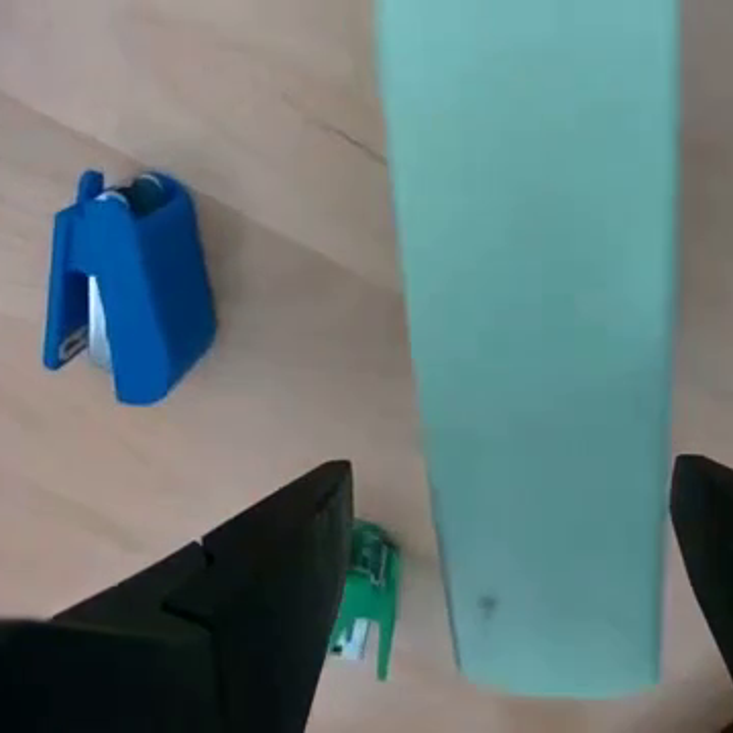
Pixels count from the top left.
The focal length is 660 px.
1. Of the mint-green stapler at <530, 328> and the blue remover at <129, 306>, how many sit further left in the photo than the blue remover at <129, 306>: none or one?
None.
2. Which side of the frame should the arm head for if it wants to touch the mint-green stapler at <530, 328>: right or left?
Right.
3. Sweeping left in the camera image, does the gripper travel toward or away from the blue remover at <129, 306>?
Toward.
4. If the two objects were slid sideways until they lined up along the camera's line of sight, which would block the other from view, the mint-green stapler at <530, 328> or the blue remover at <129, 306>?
The mint-green stapler.
